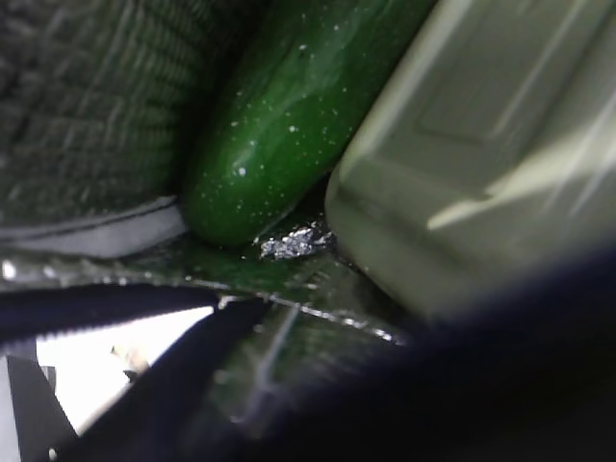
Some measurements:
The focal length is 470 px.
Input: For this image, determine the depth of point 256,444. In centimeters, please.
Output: approx. 5.8 cm
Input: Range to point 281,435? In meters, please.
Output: approx. 0.061 m
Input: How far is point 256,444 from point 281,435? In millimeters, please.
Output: approx. 4 mm
